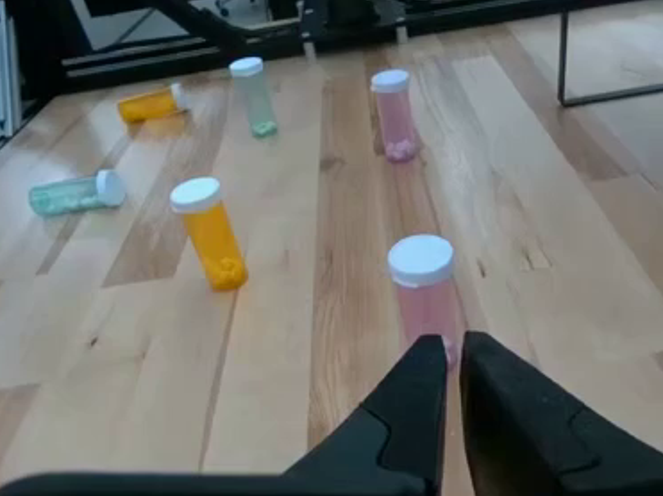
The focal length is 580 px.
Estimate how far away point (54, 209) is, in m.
0.43
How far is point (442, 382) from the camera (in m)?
0.08
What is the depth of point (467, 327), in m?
0.28
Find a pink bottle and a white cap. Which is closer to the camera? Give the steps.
Pink bottle: at (388, 81), depth ≈ 39.4 cm
White cap: at (420, 256), depth ≈ 23.3 cm
Depths: 23.3 < 39.4
Closer: white cap
